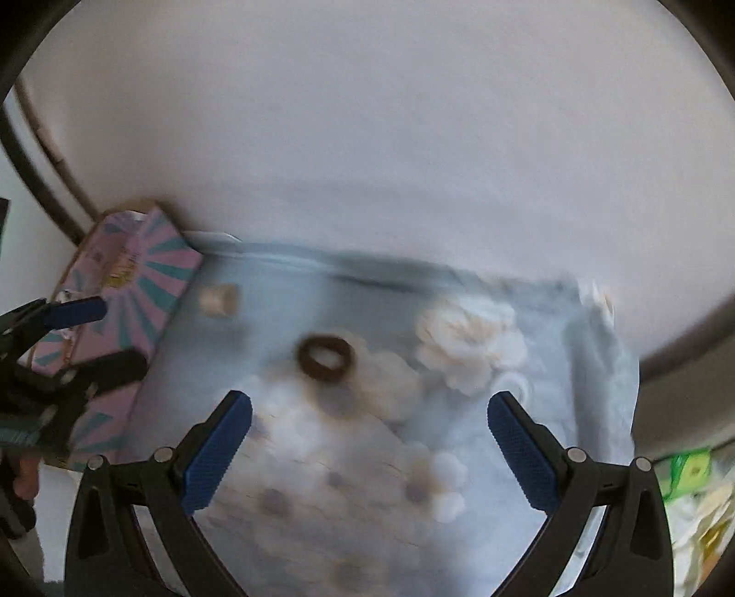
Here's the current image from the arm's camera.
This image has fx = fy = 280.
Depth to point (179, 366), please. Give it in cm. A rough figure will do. The range from the camera to point (179, 366) is 23 cm.
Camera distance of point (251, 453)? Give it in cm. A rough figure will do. In camera coordinates, point (251, 453) has a depth of 19 cm.
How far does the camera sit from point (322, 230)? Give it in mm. In camera coordinates, point (322, 230) has a depth of 254 mm.
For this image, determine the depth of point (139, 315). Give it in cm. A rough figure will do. The estimated depth of point (139, 315) from the camera is 23 cm.
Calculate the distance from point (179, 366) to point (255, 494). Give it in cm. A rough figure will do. Going straight from point (179, 366) to point (255, 494) covers 14 cm.
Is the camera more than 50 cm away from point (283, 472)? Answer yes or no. No
